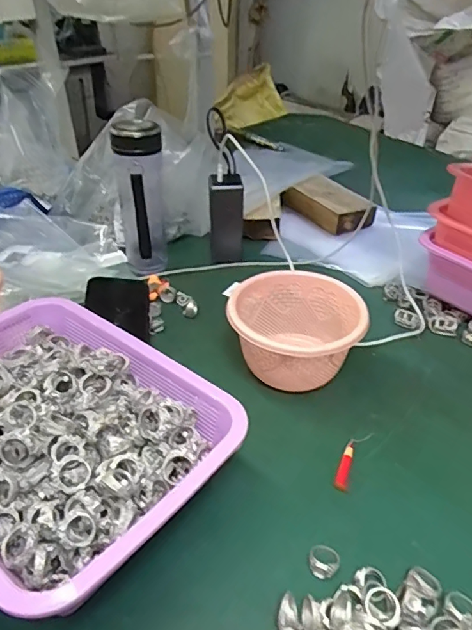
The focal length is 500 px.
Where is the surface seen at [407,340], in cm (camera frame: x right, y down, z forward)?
(22.1, 3.3, 64.7)

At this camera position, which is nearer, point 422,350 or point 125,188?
point 422,350

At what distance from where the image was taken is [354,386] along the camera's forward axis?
1.863 feet

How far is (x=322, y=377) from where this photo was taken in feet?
1.811

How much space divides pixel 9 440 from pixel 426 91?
2040mm

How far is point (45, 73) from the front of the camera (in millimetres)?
898

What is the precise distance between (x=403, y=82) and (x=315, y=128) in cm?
71.8

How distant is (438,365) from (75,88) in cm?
208.1

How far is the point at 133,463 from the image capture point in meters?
0.392

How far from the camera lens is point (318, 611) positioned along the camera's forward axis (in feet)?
1.159

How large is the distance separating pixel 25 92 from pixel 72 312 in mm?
535

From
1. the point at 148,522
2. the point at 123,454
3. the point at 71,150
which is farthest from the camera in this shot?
the point at 71,150

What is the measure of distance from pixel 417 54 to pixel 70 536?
80.01 inches

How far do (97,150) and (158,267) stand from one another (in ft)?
0.713

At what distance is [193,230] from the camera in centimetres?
90.4

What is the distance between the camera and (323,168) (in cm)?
110.7

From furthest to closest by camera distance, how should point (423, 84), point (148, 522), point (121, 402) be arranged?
point (423, 84) > point (121, 402) > point (148, 522)

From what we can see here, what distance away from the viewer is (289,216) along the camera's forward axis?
36.05 inches

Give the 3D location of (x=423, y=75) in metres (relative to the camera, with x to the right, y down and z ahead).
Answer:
(0.720, -0.916, 1.919)

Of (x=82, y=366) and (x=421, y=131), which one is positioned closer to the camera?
(x=82, y=366)

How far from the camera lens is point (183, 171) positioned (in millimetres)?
780

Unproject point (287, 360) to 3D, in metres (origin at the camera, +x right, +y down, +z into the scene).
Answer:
(0.053, 0.047, 0.519)

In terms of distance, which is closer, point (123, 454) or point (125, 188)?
point (123, 454)
